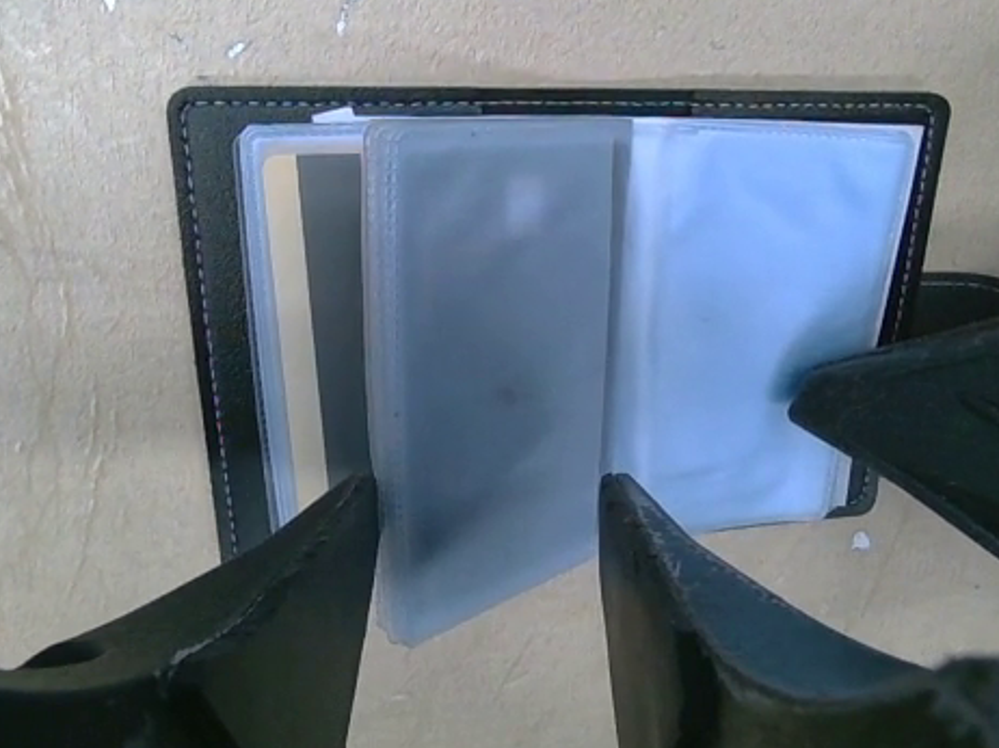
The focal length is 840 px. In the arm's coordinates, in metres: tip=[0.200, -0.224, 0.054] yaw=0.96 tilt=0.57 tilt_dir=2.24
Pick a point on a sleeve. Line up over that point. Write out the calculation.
Sleeve: at (491, 323)
Where the gripper would land: (480, 471)
Error right in the image ≈ 0.002 m
Error up in the image ≈ 0.028 m
Image right, in the arm's axes = (cos(yaw), sin(yaw)) = (cos(0.96), sin(0.96)) = (0.574, 0.819)
Image up, in the arm's axes = (-sin(yaw), cos(yaw)) = (-0.819, 0.574)
Move = error right × image right + error up × image up = 0.002 × (0.574, 0.819) + 0.028 × (-0.819, 0.574) = (-0.022, 0.018) m
Goal = tip + move = (0.200, -0.224) + (-0.022, 0.018) = (0.178, -0.206) m
Length of the move = √((-0.022)² + 0.018²) = 0.028 m
Lined up before the move (within 0.02 m)? 0.028 ≥ 0.02, so no
